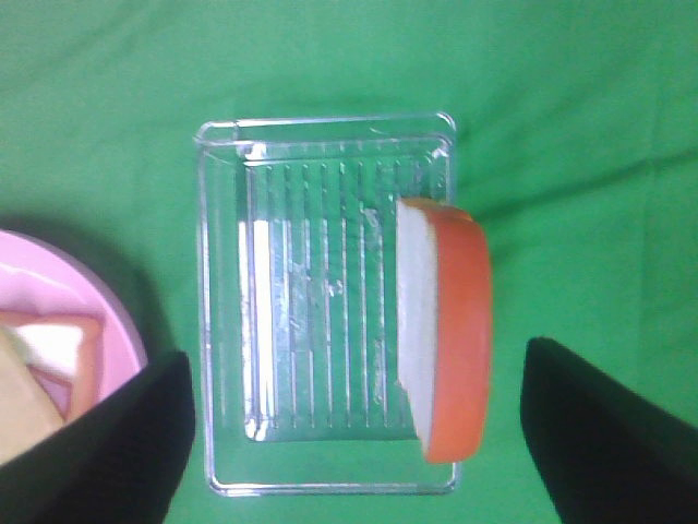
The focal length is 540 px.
[request] What's the camera depth reading for the spot at column 203, row 292? In metres, please. No need to be exact. Leave out the unit.
[reply] 0.33
[request] distance the spot at column 26, row 40 and the spot at column 10, row 307
In metres, please. No need to be exact. Leave out the unit.
[reply] 0.16
[request] What's the range from the camera to the spot at column 380, row 135? In metres, please. No need to be exact. Leave out the unit.
[reply] 0.32
[request] The spot at column 26, row 40 is how far from the camera? In metres, please. No need to be exact. Leave out the unit.
[reply] 0.33
[request] Work out how far the spot at column 243, row 227 is from the camera's viewpoint. In metres, please. No need to be exact. Leave out the unit.
[reply] 0.33
[request] Say how far the spot at column 241, row 60 is from the spot at column 203, row 292. In metres, please. No need to be exact. Leave out the unit.
[reply] 0.14
[request] camera to the spot at column 275, row 175 distance pls
In metres, please. No need to be exact. Leave out the unit.
[reply] 0.33
[request] distance camera the spot at column 241, row 60
In metres, please. No need to be exact. Leave out the unit.
[reply] 0.32
